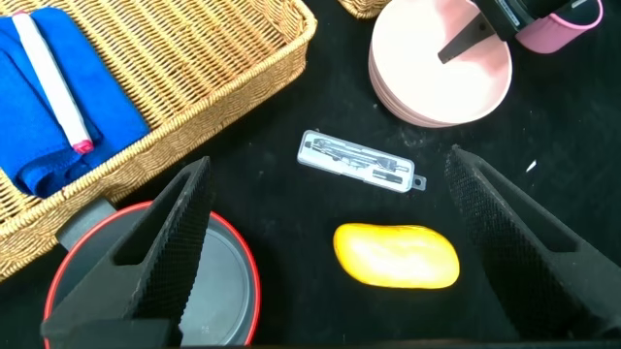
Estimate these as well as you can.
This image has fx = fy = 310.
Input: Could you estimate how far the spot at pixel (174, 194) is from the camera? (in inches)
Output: I'd say 3.7 inches.
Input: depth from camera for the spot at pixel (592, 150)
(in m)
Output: Estimated at 0.395 meters.
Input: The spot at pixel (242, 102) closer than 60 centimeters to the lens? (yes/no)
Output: Yes.
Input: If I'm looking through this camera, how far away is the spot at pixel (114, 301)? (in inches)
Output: That's 2.5 inches.
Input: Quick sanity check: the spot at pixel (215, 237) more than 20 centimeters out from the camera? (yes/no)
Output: Yes.
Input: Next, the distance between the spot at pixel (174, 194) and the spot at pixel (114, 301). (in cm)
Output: They're about 3.6 centimeters apart.
